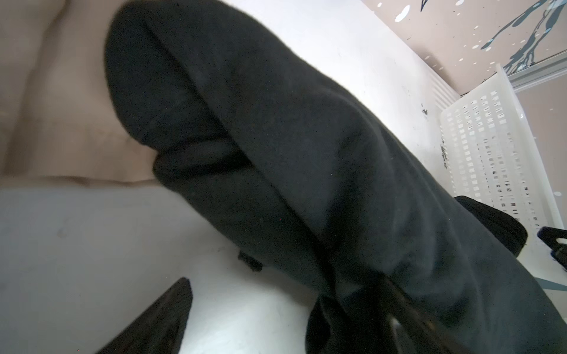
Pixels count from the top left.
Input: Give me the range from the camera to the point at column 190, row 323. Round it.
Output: 4 in
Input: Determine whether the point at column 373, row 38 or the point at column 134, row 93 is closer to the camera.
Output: the point at column 134, row 93
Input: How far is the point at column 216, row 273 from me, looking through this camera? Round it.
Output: 5 in
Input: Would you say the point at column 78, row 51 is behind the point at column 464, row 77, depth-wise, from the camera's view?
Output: no
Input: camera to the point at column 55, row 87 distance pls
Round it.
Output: 3 in
